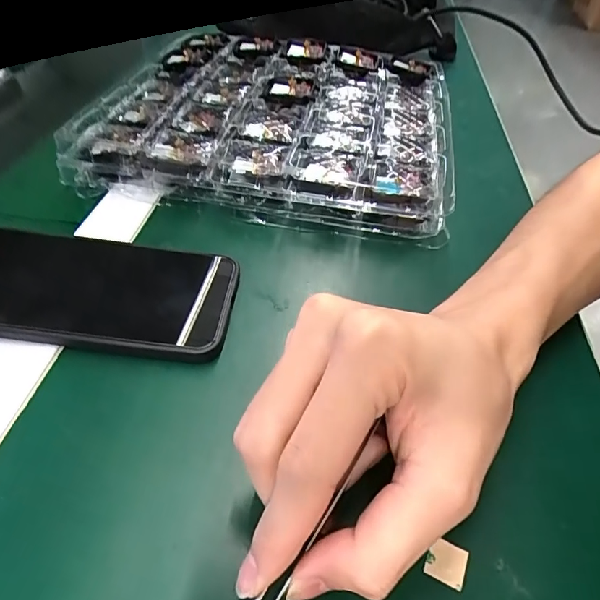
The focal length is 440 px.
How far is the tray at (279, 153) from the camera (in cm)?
39.2
